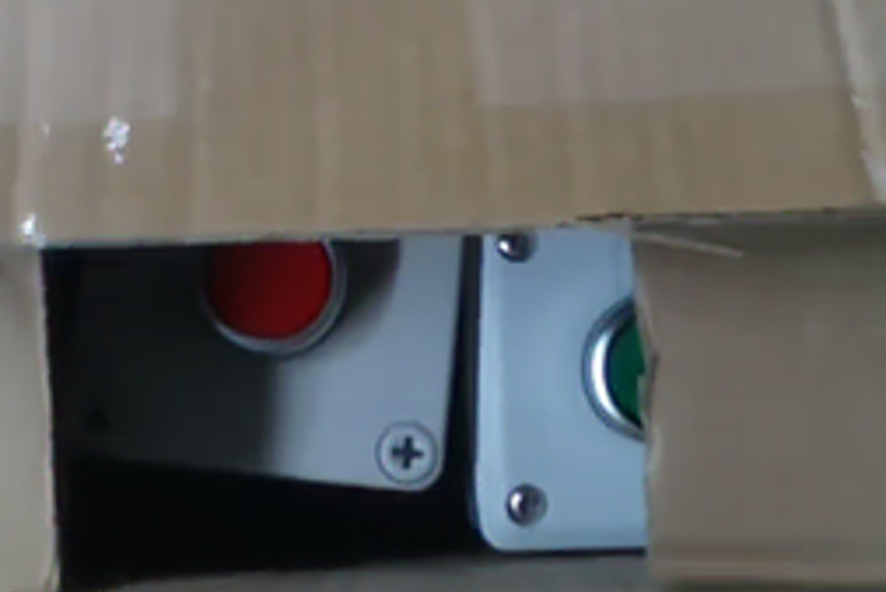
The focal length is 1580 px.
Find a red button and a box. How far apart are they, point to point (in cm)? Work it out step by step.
Red button: pixel (278, 288), depth ≈ 29.5 cm
Box: pixel (337, 75), depth ≈ 24.3 cm
Difference across the image ≈ 3.6 cm
Depth difference = 29.5 - 24.3 = 5.2 cm
Distance = sqrt(difference across the image^2 + depth difference^2) = sqrt(3.6^2 + 5.2^2) = 6.3 cm
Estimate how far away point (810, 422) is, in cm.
25.1
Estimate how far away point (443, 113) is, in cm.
24.1
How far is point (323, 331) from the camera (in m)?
0.299
